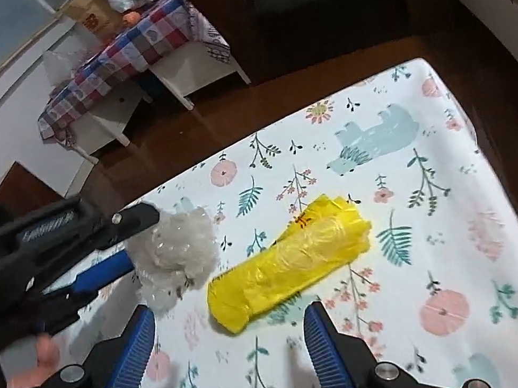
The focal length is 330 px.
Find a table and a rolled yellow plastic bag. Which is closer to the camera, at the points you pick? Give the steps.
Table: pixel (447, 346), depth: about 11.0 cm
Rolled yellow plastic bag: pixel (287, 260), depth: about 15.8 cm
Compare the depths: 11.0 < 15.8
Closer to the camera: table
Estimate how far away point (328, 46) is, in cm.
105.0
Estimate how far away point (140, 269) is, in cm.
21.2
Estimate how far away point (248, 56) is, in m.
1.19
